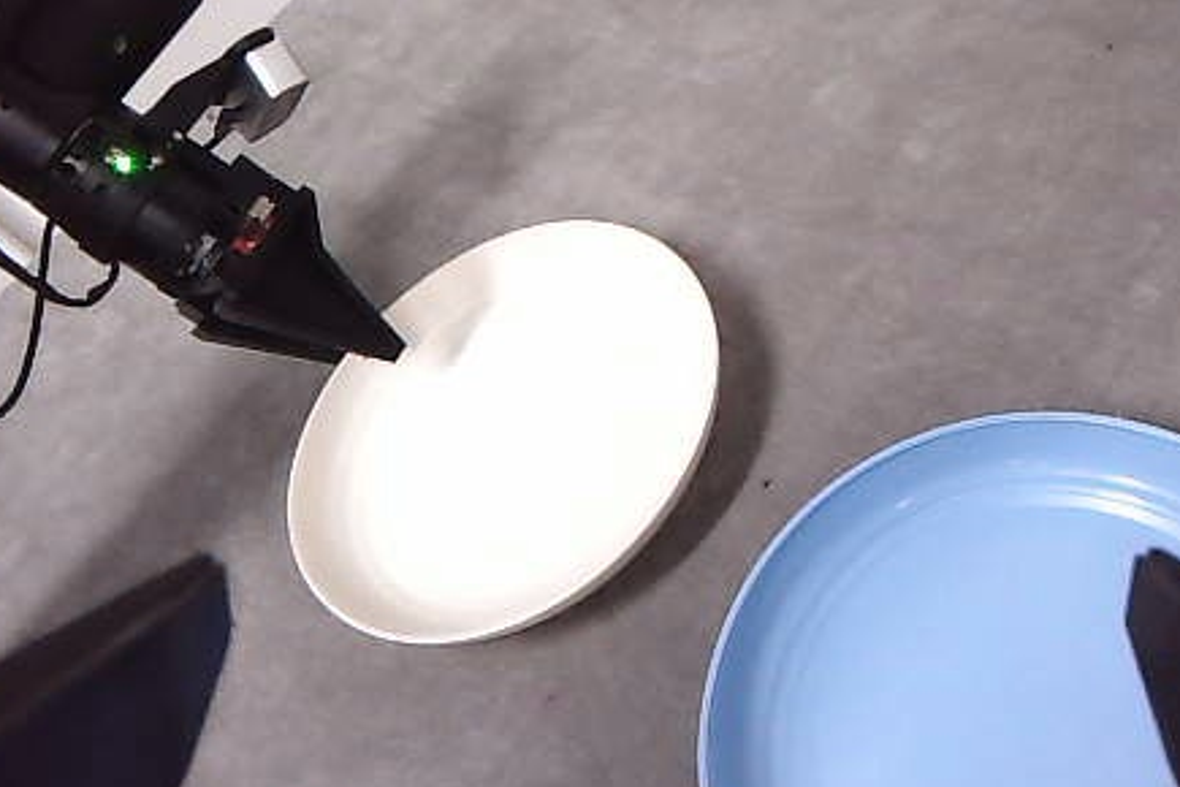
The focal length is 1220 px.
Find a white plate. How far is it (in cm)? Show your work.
Pixel: (511, 438)
Edges: (346, 623), (670, 250)
Size in pixels = √((670 − 346)² + (623 − 250)²) = 494 px
Actual size ≈ 19.5 cm
Depth = focal length × actual size ÷ size in pixels = 1220 × 19.5 ÷ 494 = 48.2 cm
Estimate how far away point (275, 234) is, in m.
0.492
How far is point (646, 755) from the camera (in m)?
0.414
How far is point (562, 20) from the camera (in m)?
0.700
